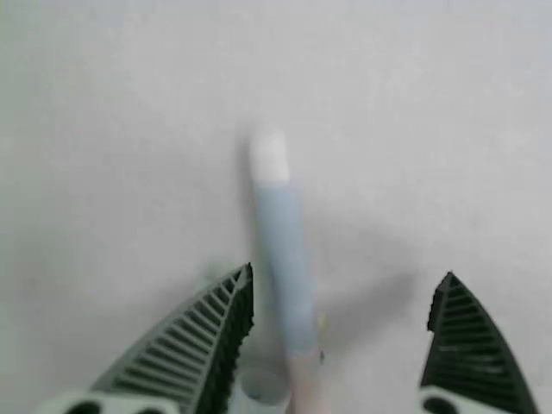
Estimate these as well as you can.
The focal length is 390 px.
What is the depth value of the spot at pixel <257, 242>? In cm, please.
14.1 cm from the camera.
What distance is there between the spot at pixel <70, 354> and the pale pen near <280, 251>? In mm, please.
About 92 mm.
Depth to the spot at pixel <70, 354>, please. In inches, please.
Approximately 5.9 in.
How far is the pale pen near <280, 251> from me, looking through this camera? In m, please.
0.138 m or so.
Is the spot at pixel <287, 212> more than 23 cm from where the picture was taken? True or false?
False
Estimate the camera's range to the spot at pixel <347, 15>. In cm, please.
The depth is 12.2 cm.
